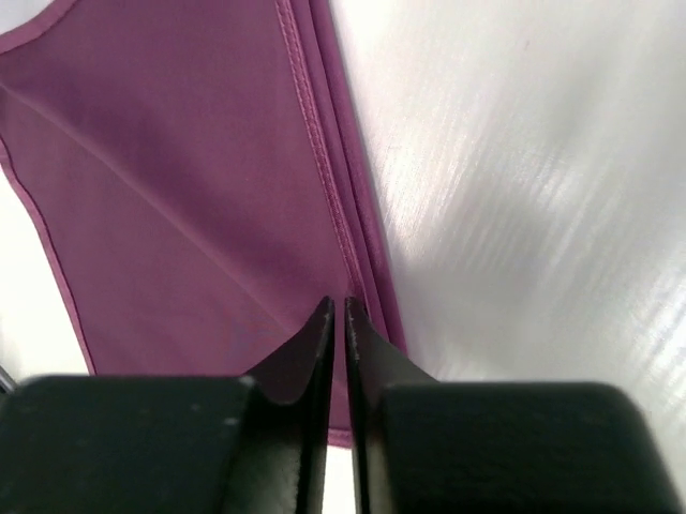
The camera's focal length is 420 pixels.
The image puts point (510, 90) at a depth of 127 millimetres.
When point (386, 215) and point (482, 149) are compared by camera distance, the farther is point (386, 215).
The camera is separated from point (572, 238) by 126 millimetres.
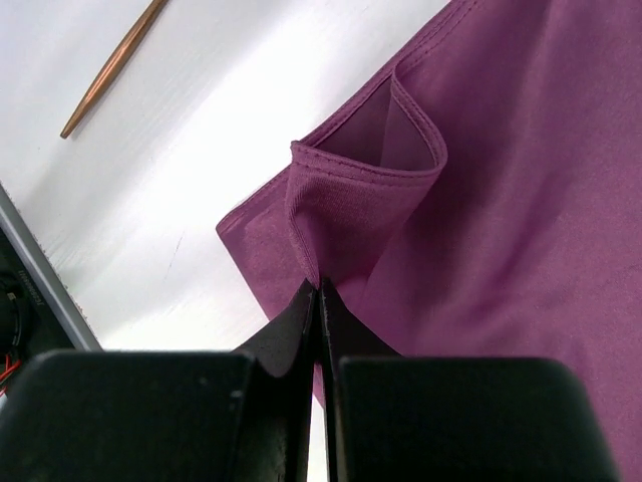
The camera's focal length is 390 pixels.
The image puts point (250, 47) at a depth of 235 millimetres.
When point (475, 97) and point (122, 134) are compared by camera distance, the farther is point (122, 134).
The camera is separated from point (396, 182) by 151 millimetres.
